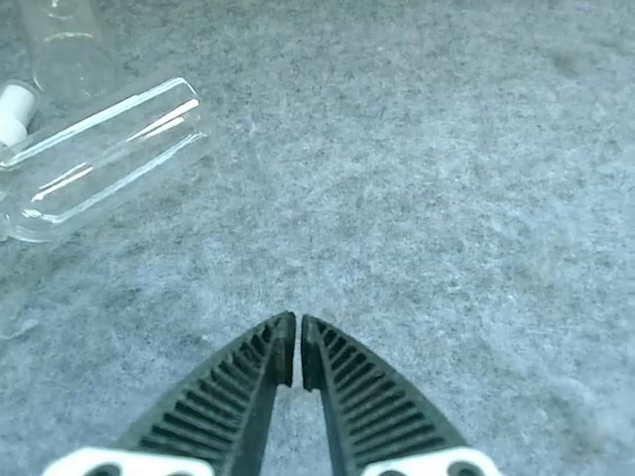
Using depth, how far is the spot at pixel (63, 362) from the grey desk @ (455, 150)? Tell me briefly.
Roughly 0.190 m in a straight line.
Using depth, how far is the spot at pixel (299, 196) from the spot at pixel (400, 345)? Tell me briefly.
Roughly 0.080 m in a straight line.
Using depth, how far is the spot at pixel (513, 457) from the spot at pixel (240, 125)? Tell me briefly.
Roughly 0.186 m in a straight line.
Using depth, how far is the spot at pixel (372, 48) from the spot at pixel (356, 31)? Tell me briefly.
Roughly 0.017 m in a straight line.
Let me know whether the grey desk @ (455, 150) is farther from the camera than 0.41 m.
nope
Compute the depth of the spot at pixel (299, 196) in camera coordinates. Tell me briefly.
Depth: 0.205 m.
